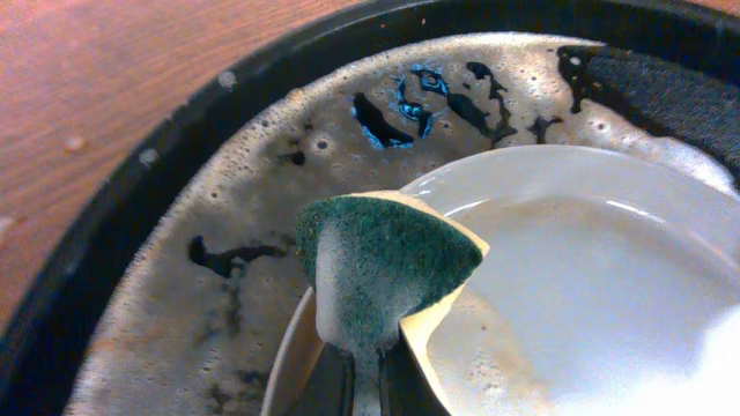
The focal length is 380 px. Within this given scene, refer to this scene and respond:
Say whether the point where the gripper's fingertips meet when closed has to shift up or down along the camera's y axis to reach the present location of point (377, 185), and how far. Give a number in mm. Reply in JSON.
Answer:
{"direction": "up", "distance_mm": 43}

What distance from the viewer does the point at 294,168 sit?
14.7 cm

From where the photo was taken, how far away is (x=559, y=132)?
0.519 feet

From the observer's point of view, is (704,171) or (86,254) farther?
(704,171)

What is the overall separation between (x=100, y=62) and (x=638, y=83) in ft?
0.808

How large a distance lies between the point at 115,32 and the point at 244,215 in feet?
0.396

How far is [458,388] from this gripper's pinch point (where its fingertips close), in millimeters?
45

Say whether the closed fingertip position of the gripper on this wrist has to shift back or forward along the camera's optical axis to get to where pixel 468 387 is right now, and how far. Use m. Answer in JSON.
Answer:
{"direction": "forward", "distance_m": 0.024}

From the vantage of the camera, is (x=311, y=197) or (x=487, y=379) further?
(x=311, y=197)

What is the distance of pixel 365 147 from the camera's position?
0.498ft

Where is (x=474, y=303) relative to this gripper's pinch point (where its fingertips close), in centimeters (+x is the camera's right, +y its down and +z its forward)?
(3.7, -0.1, 3.5)

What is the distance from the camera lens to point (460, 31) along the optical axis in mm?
172

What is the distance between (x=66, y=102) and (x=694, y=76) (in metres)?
0.281

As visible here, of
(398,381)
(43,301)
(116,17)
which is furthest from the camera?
(116,17)

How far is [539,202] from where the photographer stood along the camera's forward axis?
0.478ft

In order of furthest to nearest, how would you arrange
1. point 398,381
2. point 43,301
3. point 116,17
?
1. point 116,17
2. point 43,301
3. point 398,381

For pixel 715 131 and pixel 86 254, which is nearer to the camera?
pixel 86 254

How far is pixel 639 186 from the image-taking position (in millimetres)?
147

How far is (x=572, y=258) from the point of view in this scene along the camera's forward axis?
137mm

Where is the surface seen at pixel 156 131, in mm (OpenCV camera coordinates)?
(-76, -28, 132)

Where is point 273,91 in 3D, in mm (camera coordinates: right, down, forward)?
(-39, -48, 152)

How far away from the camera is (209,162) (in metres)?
0.143

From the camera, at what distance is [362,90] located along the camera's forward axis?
0.162 metres

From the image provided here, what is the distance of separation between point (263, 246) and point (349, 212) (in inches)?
2.35

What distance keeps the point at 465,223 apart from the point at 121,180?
0.122 metres

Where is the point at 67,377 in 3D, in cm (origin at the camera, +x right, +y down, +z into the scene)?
(-9.2, 5.1, 11.3)

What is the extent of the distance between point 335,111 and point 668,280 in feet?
0.466
